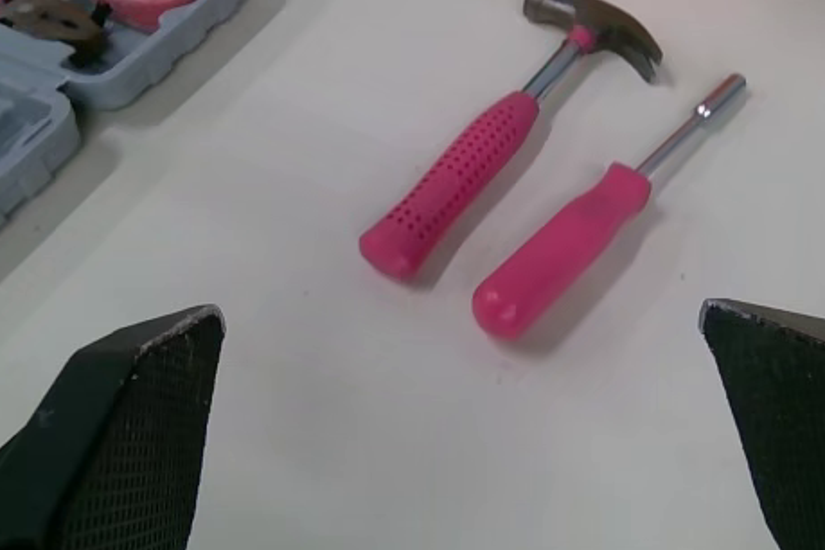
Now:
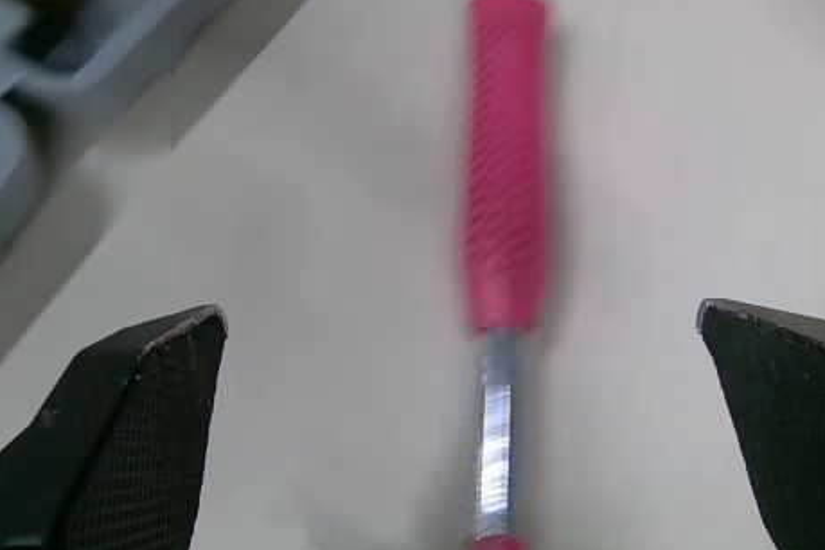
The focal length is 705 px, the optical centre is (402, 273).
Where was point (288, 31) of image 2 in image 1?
[234, 59]
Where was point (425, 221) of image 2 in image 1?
[314, 152]
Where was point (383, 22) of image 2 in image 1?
[294, 52]
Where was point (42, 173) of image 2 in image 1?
[79, 137]
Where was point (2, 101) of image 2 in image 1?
[58, 91]
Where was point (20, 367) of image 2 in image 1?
[61, 234]
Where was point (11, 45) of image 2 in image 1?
[64, 65]
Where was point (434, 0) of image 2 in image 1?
[327, 39]
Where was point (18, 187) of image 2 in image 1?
[65, 135]
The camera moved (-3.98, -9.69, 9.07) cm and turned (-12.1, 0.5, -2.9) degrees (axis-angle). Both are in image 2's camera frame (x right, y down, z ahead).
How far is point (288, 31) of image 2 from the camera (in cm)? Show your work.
In image 1: (234, 59)
Lens distortion: small
With the camera's turn undone = (234, 59) rotated by (12.1, -0.5, 2.9) degrees = (227, -128)
Parallax in y = -128 - 31 = -159 px
Pixels from centre = -128 - 273 = -401 px
Depth = (focal length * move down - pixels from centre * move ahead) / parallax = (705 * (-9.69) - (-401) * 9.07) / (-159) = (-6831.45 - (-3637.07)) / (-159) = -3194.38 / (-159) = 20.1 cm
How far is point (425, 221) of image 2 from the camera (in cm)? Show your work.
In image 1: (314, 152)
Lens distortion: small
With the camera's turn undone = (314, 152) rotated by (12.1, -0.5, 2.9) degrees = (313, -15)
Parallax in y = -15 - 221 = -236 px
Pixels from centre = -15 - 273 = -288 px
Depth = (focal length * move down - pixels from centre * move ahead) / parallax = (705 * (-9.69) - (-288) * 9.07) / (-236) = (-6831.45 - (-2612.16)) / (-236) = -4219.29 / (-236) = 17.9 cm
